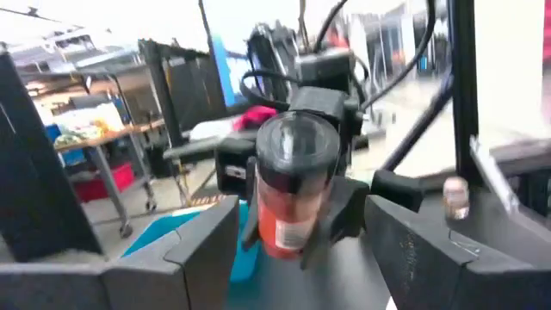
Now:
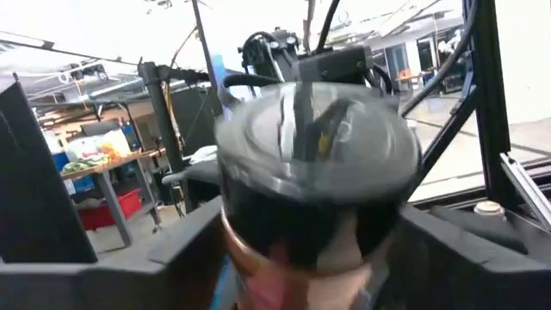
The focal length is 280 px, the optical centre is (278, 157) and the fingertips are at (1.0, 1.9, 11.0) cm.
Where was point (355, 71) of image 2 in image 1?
[342, 72]
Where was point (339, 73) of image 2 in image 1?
[330, 74]
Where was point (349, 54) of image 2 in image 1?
[339, 58]
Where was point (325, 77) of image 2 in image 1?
[319, 76]
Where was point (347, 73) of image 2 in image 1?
[336, 74]
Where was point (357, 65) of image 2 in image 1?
[344, 66]
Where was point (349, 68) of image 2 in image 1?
[338, 69]
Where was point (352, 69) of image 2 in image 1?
[340, 70]
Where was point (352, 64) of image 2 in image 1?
[340, 66]
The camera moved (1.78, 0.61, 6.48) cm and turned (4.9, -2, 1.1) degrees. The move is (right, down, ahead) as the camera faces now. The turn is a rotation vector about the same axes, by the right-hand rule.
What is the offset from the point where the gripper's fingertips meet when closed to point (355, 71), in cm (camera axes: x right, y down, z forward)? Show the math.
In image 1: (342, 72)
Lens distortion: small
Corrected for the turn = (342, 72) rotated by (-4.9, 2, -1.1) degrees = (349, 96)
Shift in y = 96 - 71 = 25 px
Pixels from centre = 96 - 157 = -61 px
Depth = (focal length * move down - pixels from centre * move ahead) / shift = (280 * 0.61 - (-61) * 6.48) / 25 = (170.8 - (-395.28)) / 25 = 566.08 / 25 = 22.6 cm
Right of the camera = (x - centre x) * depth / focal length = (355 - 278) * 22.6 / 280 = 6.2 cm
Down from the camera = (y - centre y) * depth / focal length = (71 - 157) * 22.6 / 280 = -6.9 cm
Offset = (right, down, depth) - fingertips = (6.2, -6.9, 22.6) - (1.0, 1.9, 11.0) = (5.2, -8.8, 11.6) cm
Is that point where the fingertips would close? no
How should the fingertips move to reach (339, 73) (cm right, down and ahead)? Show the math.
In image 1: (330, 74)
Lens distortion: small
Corrected for the turn = (330, 74) rotated by (-4.9, 2, -1.1) degrees = (338, 98)
Shift in y = 98 - 73 = 25 px
Pixels from centre = 98 - 157 = -59 px
Depth = (focal length * move down - pixels from centre * move ahead) / shift = (280 * 0.61 - (-59) * 6.48) / 25 = (170.8 - (-382.32)) / 25 = 553.12 / 25 = 22.1 cm
Right of the camera = (x - centre x) * depth / focal length = (339 - 278) * 22.1 / 280 = 4.8 cm
Down from the camera = (y - centre y) * depth / focal length = (73 - 157) * 22.1 / 280 = -6.6 cm
Offset = (right, down, depth) - fingertips = (4.8, -6.6, 22.1) - (1.0, 1.9, 11.0) = (3.8, -8.5, 11.1) cm
Is that point where the fingertips would close? no
